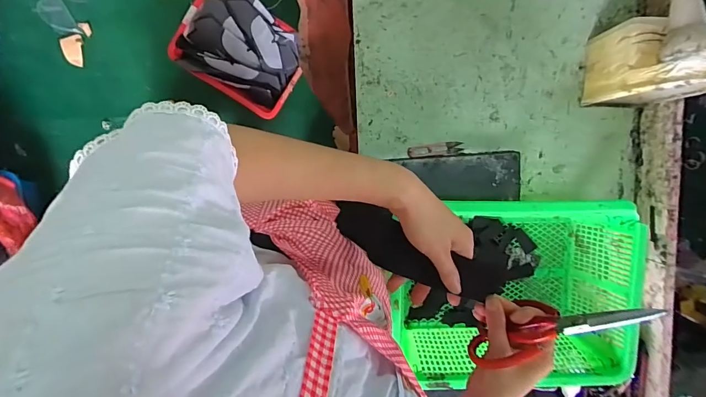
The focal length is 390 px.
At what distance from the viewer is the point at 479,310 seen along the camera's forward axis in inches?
17.04

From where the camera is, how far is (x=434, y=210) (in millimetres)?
362

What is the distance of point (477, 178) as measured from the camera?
2.342 feet

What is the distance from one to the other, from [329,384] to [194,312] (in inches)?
4.17

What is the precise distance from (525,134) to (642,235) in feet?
0.835

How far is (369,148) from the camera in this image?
2.357ft

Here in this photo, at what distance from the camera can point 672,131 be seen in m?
0.681

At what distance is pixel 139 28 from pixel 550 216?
146.7cm

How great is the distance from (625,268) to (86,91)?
67.17 inches

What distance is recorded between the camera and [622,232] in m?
0.638

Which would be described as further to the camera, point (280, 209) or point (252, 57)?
point (252, 57)

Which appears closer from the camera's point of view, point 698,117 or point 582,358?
point 582,358

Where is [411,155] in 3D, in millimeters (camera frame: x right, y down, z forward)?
(108, -79, 723)

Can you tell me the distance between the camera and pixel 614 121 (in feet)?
2.437

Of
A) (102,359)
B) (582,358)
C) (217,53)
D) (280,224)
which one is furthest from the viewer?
(217,53)

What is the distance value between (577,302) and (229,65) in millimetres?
1196

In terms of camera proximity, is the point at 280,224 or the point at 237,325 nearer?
the point at 237,325

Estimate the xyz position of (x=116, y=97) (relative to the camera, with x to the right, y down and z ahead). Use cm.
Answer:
(-88.1, -37.4, 145.1)

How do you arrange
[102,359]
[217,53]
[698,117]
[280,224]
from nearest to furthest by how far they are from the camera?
[102,359] < [280,224] < [217,53] < [698,117]

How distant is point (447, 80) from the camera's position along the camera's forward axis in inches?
27.73

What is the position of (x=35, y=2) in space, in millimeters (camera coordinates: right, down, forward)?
(-1112, -687, 1367)

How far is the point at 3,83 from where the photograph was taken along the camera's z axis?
1.388 meters

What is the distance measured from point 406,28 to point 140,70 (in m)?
1.156
